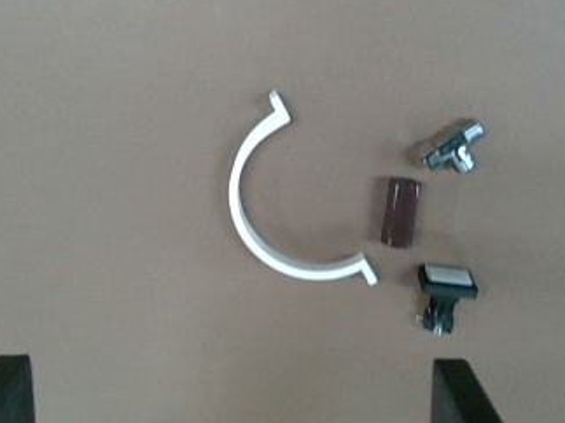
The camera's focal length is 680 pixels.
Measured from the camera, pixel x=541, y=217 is 64.7 cm away.
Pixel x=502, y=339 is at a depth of 68.3 cm.
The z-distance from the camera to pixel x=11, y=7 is 59.4 cm.
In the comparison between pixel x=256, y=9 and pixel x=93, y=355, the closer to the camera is pixel x=256, y=9.
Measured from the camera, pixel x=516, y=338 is 68.2 cm away.
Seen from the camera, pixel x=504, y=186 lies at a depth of 63.8 cm.
